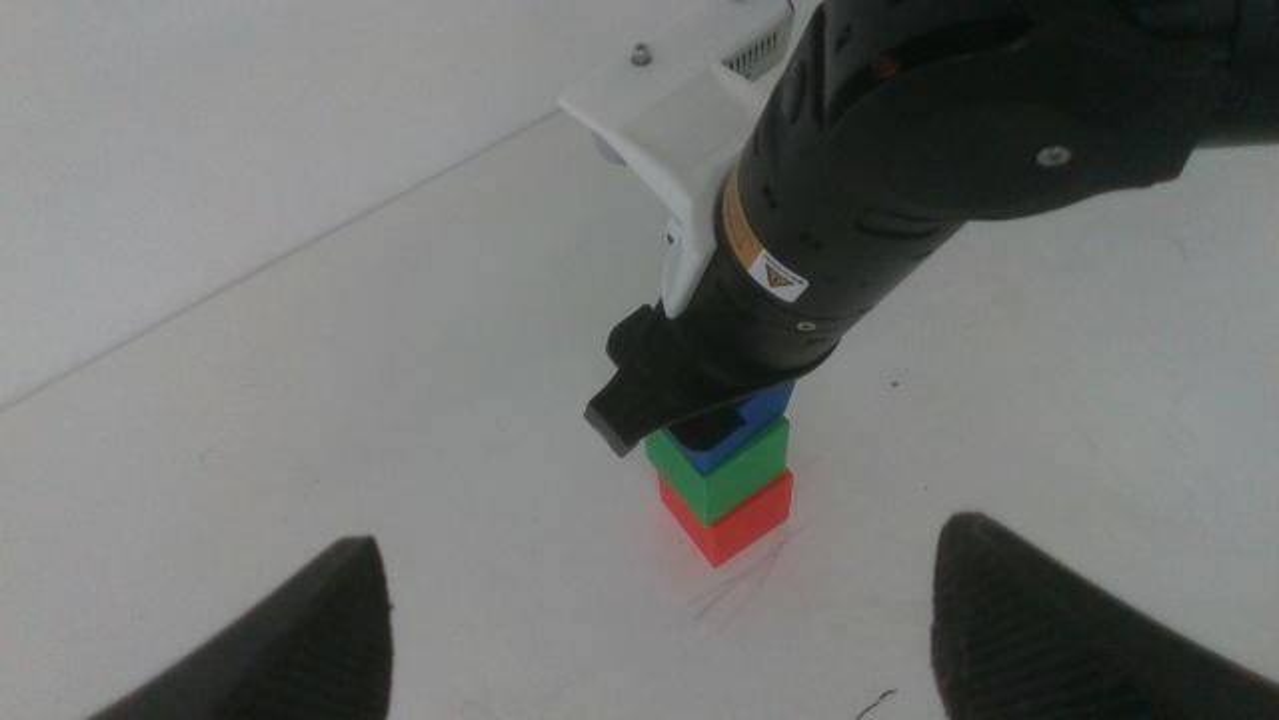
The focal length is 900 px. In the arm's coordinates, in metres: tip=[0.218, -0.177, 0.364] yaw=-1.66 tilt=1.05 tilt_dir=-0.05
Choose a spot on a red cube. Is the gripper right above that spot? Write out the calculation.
Red cube: pixel (734, 521)
Spot straight below the gripper: below the image
Gap right in the image ≈ 0.014 m
Gap up in the image ≈ 0.161 m
Image right, in the arm's axes = (cos(yaw), sin(yaw)) = (cos(-1.66), sin(-1.66)) = (-0.089, -0.996)
Image up, in the arm's axes = (-sin(yaw), cos(yaw)) = (0.996, -0.089)
Move = gap right · image right + gap up · image up = 0.014 · (-0.089, -0.996) + 0.161 · (0.996, -0.089) = (0.159, -0.028) m
Goal = tip + move = (0.218, -0.177) + (0.159, -0.028) = (0.377, -0.205) m
Length of the move = √(0.159² + (-0.028)²) = 0.161 m
Lined up (within 0.02 m)? 0.161 ≥ 0.02, so no
